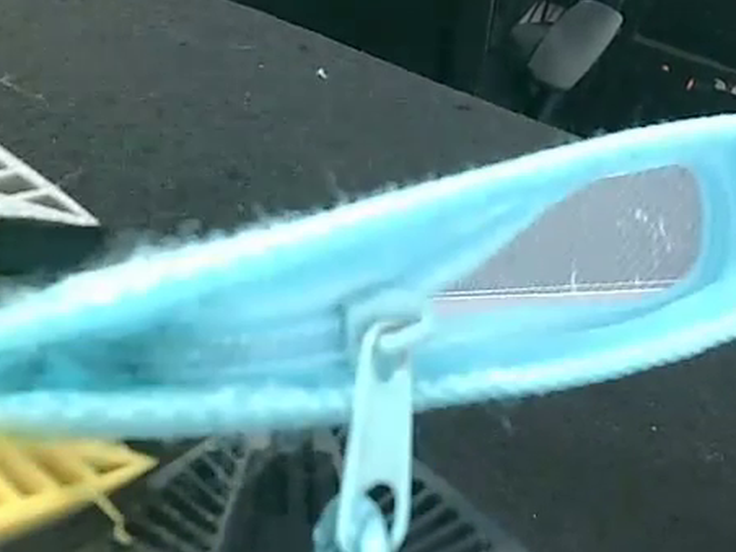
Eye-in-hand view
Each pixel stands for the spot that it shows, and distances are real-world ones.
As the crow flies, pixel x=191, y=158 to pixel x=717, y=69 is 1.438 m.
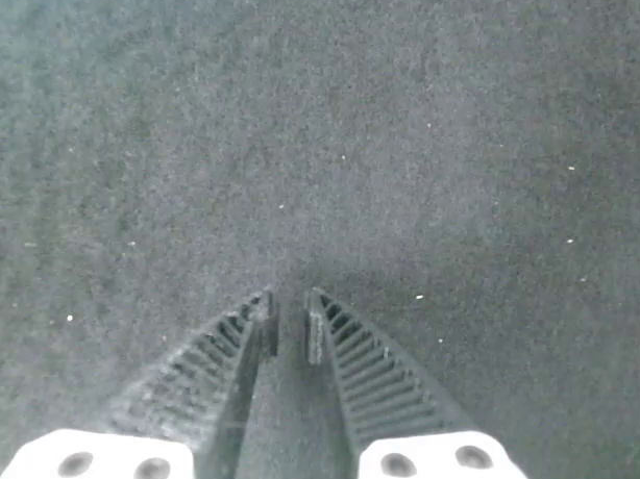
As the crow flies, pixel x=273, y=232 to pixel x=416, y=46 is 0.074 m.
